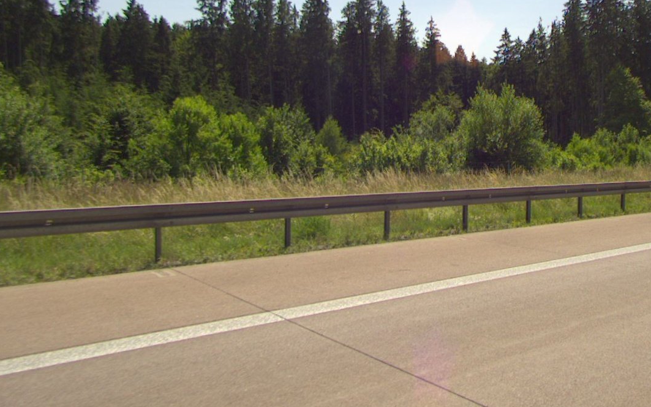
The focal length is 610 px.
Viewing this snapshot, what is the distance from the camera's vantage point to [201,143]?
3040 cm

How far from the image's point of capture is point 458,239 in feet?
33.3

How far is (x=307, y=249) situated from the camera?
9337 millimetres

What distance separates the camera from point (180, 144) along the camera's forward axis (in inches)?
1180

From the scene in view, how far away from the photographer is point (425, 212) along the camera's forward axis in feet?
43.5

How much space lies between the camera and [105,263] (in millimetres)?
8439

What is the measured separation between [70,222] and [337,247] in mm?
3761

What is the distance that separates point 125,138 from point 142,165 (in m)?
3.73

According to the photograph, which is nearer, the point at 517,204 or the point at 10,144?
the point at 517,204

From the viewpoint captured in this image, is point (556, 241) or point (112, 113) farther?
point (112, 113)

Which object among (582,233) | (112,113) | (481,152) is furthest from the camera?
(481,152)

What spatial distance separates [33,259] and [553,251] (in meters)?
7.40

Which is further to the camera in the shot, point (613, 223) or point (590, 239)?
point (613, 223)

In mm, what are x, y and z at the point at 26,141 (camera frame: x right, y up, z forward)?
(-11708, 2411, 25634)

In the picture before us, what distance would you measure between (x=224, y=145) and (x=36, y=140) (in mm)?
8195

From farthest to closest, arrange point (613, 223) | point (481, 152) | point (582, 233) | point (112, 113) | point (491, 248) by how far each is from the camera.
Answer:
point (481, 152) > point (112, 113) > point (613, 223) > point (582, 233) > point (491, 248)

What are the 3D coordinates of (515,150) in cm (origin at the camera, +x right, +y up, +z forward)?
(1125, 296, 3478)

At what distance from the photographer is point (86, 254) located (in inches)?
364

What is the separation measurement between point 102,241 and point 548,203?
38.1 ft

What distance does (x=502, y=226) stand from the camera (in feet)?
38.7

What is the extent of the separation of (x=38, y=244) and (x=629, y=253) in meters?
8.75

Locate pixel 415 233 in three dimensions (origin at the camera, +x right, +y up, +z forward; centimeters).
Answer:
(160, -50, 1070)

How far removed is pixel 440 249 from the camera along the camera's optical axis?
924 centimetres
